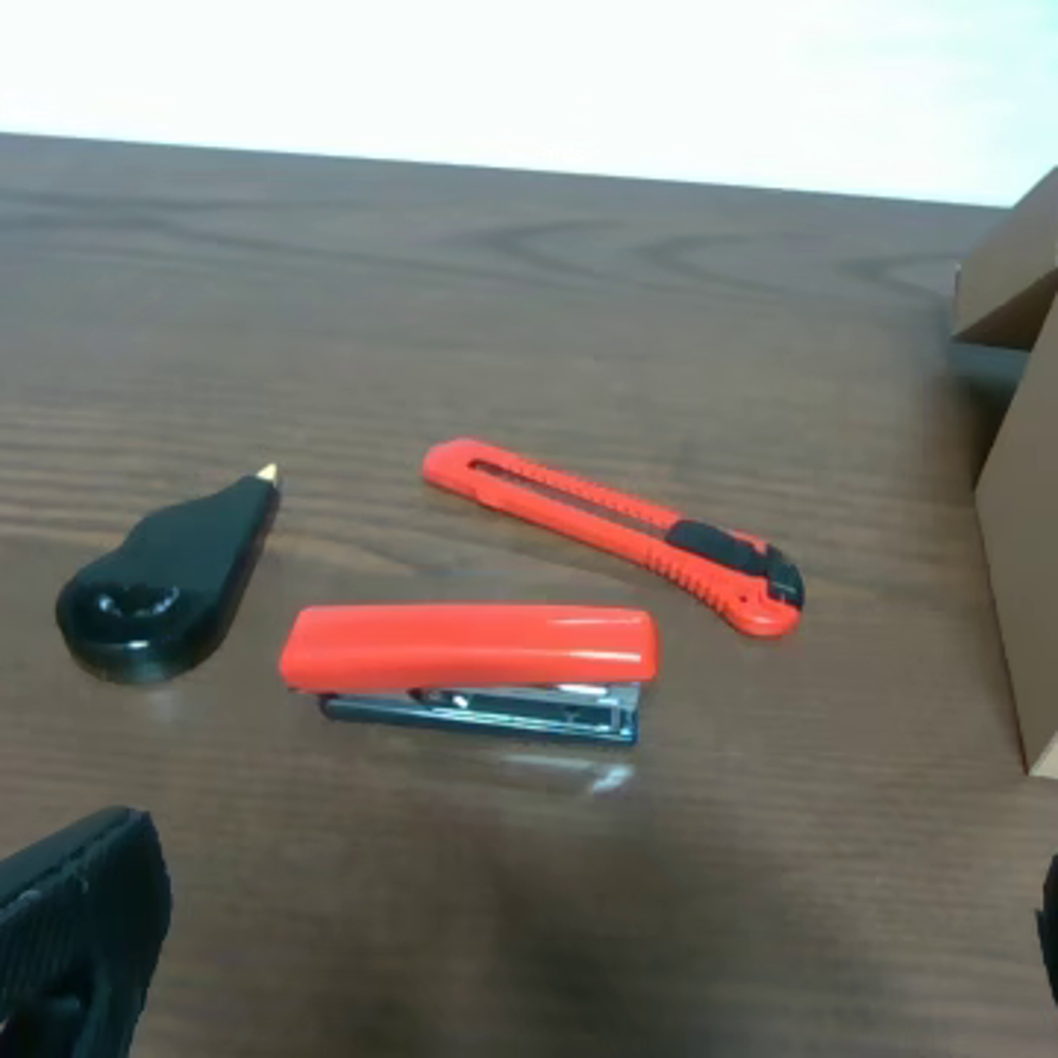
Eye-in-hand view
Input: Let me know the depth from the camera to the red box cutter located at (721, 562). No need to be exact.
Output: 13 inches
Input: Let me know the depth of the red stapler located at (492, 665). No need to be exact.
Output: 10 inches
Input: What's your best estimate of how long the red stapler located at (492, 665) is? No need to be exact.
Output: 4 inches
